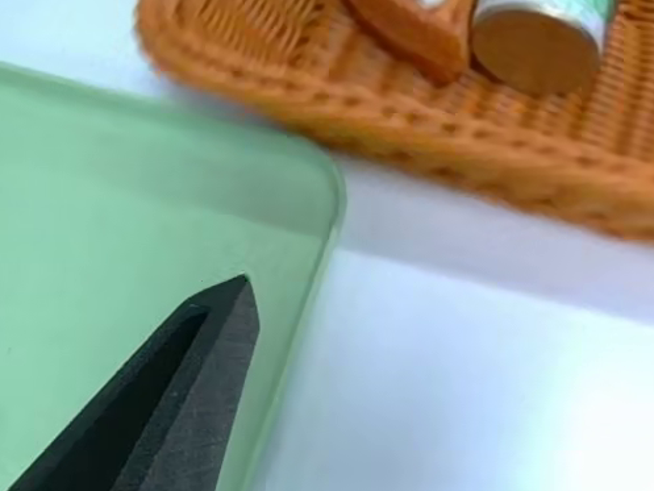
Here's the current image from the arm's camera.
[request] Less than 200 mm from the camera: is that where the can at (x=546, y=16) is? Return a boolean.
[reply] False
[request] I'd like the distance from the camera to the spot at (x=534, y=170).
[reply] Approx. 314 mm
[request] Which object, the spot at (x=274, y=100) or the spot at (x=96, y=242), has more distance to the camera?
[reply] The spot at (x=96, y=242)
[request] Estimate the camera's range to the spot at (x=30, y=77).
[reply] Approx. 447 mm
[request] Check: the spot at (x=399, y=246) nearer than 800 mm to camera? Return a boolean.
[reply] True
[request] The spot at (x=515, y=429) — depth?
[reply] Approx. 351 mm
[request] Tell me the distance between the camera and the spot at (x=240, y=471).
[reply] Approx. 349 mm
